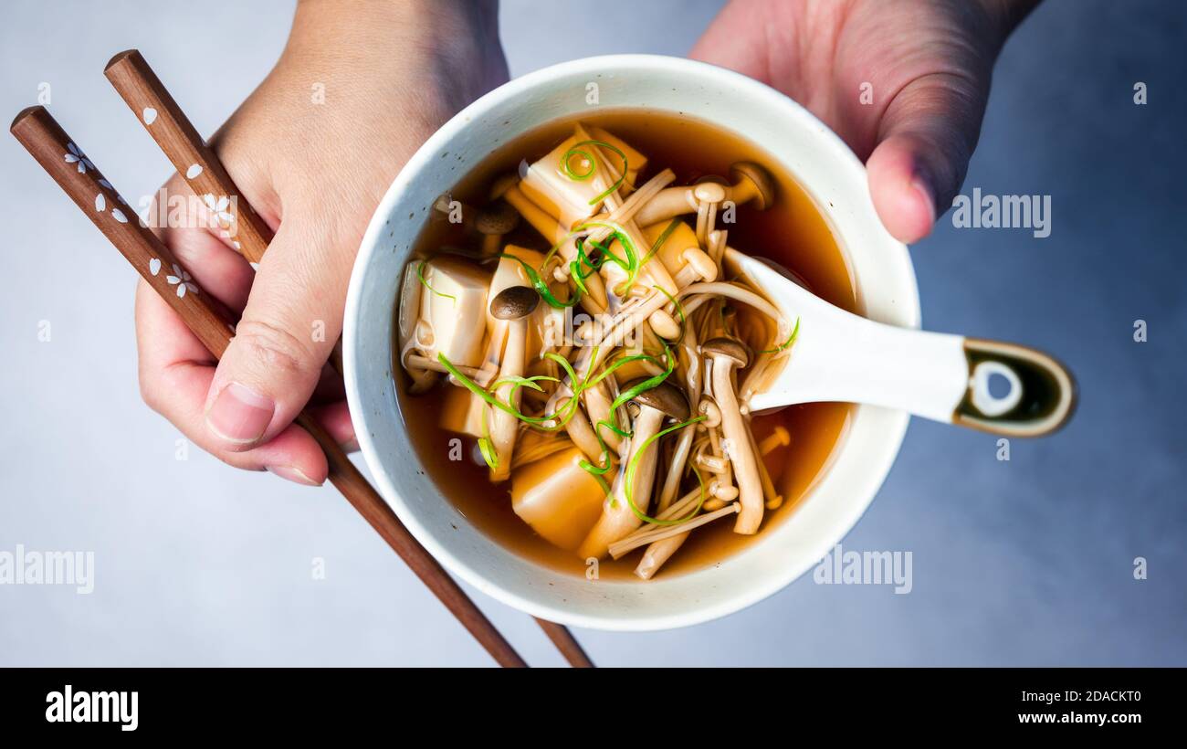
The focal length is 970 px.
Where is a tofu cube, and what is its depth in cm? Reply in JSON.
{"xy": [570, 189], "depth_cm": 23.8}
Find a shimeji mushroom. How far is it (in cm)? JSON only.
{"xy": [509, 369], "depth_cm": 24.1}
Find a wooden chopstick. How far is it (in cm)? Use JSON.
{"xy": [217, 187], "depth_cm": 24.8}
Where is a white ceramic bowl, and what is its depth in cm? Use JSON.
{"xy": [523, 117], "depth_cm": 21.7}
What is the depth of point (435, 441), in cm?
24.7
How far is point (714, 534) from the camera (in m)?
0.25
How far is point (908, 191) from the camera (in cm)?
19.7
